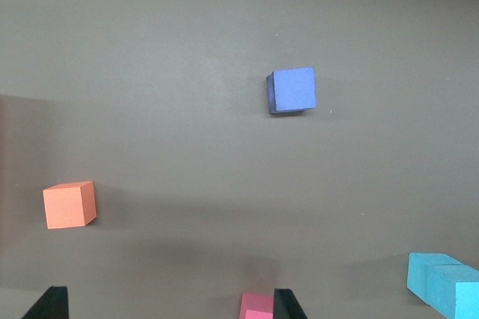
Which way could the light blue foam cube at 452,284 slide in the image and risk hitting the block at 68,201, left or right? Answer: Left
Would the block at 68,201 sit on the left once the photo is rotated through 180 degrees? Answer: No
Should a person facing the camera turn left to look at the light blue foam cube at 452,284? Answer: Yes
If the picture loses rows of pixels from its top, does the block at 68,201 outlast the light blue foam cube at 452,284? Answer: No
